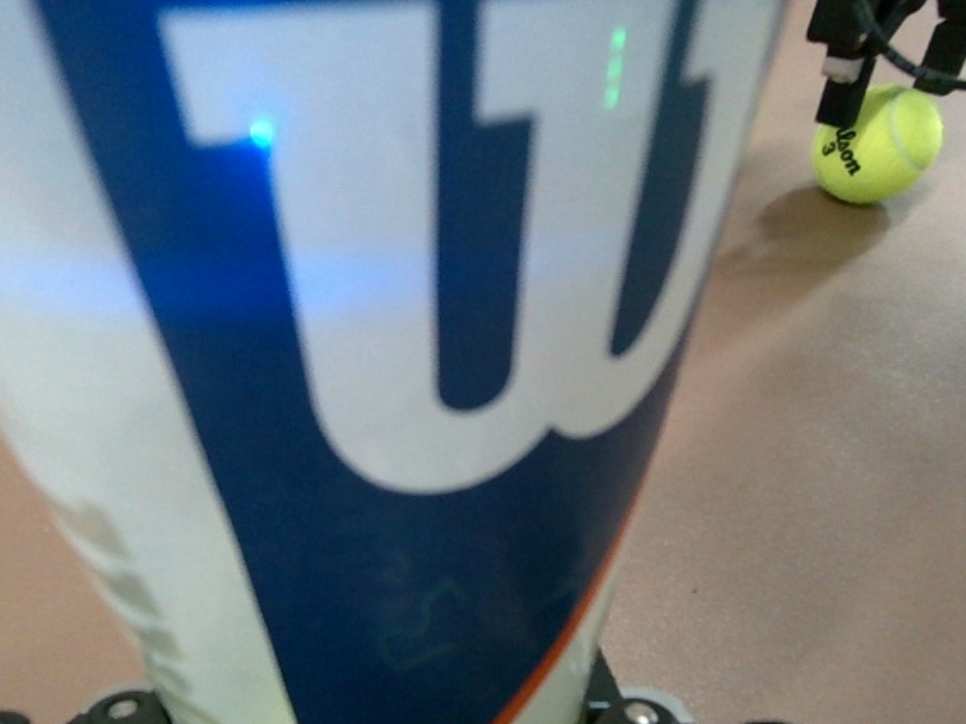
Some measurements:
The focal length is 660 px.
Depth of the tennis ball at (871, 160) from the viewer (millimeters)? 409 mm
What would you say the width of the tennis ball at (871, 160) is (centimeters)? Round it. 5 cm
